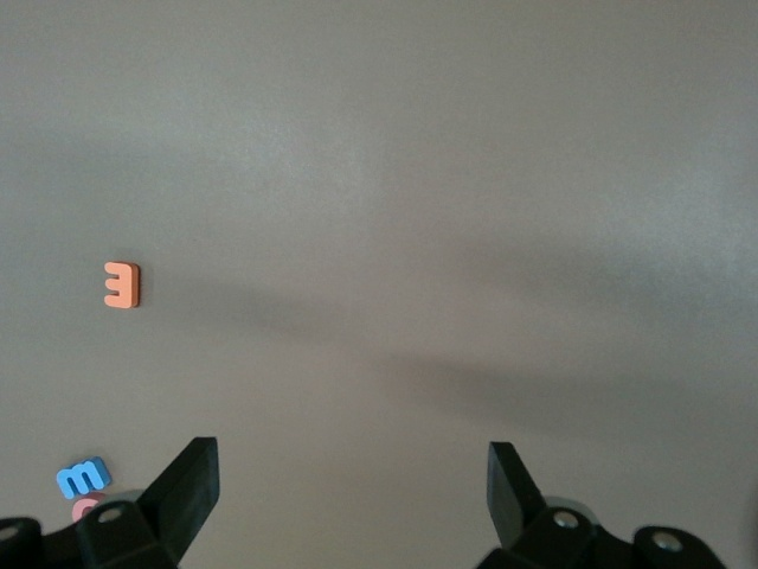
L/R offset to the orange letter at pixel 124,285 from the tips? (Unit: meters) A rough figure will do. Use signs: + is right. -0.17
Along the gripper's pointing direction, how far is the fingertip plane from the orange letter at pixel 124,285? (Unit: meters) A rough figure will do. 0.16
